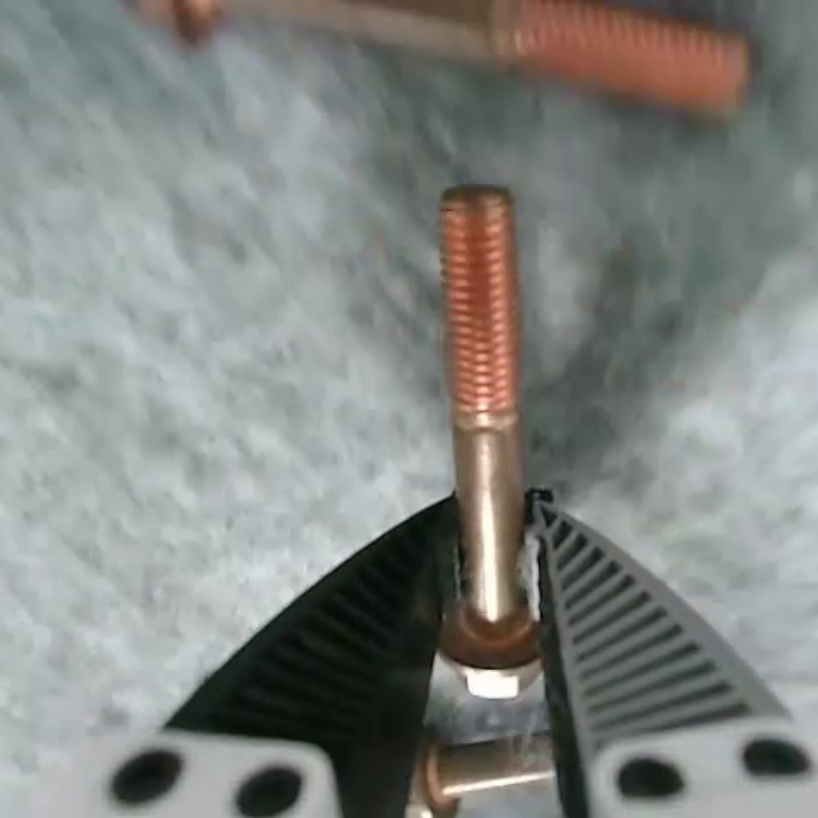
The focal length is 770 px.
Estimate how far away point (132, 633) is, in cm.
16.7
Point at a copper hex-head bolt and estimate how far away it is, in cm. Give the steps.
Pixel: (488, 639)
Edge pixels: (465, 186), (492, 695)
Apparent span = √((492 - 465)² + (695 - 186)²) = 510 px
Physical span ≈ 7.8 cm
Depth = focal length · physical span / apparent span = 770 · 7.8 / 510 = 11.8 cm
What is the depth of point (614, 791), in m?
0.07
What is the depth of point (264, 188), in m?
0.11
